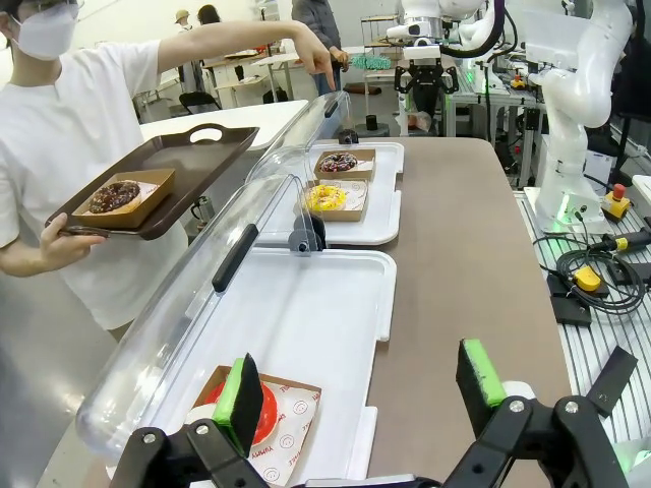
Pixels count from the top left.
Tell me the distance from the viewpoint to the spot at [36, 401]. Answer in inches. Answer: 55.4 inches
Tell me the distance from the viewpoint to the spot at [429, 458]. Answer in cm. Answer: 34.8 centimetres
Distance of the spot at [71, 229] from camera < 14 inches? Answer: No
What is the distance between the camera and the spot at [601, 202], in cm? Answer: 84.5 centimetres
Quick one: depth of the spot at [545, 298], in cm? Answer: 49.7 centimetres
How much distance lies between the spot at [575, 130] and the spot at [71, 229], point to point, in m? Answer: 1.064 metres
